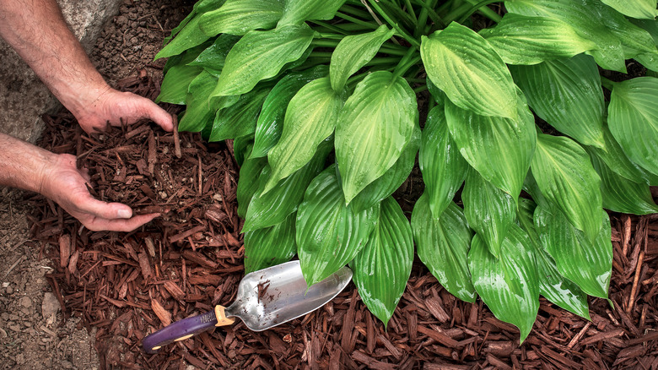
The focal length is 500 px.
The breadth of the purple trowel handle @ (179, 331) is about 1.0 inches.
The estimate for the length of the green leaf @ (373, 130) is 6.4 inches.
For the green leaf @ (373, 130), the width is 3.5 inches.
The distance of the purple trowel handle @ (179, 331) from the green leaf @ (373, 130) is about 15.5 inches.
